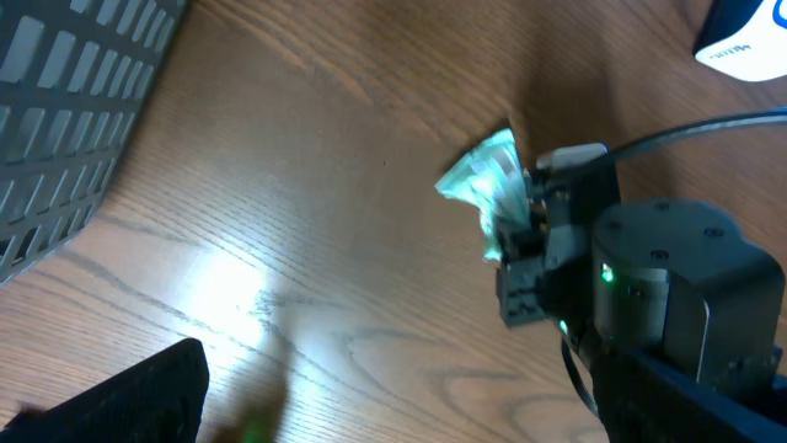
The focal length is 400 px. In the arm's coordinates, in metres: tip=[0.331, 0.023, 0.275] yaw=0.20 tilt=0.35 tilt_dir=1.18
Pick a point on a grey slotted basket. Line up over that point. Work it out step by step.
Grey slotted basket: at (83, 47)
Going straight down, the gripper lands at: (334, 207)
Gap right in the picture ~ -0.126 m
Gap up in the picture ~ 0.099 m
Picture right, in the arm's axes = (cos(yaw), sin(yaw)) = (cos(0.20), sin(0.20)) = (0.980, 0.199)
Picture up, in the arm's axes = (-sin(yaw), cos(yaw)) = (-0.199, 0.980)
Move = gap right * picture right + gap up * picture up = -0.126 * (0.980, 0.199) + 0.099 * (-0.199, 0.980) = (-0.143, 0.072) m
New position = tip + move = (0.331, 0.023) + (-0.143, 0.072) = (0.188, 0.095) m
Distance to move = sqrt((-0.143)**2 + 0.072**2) = 0.160 m
Lined up already (within 0.02 m)? 0.160 >= 0.02, so no
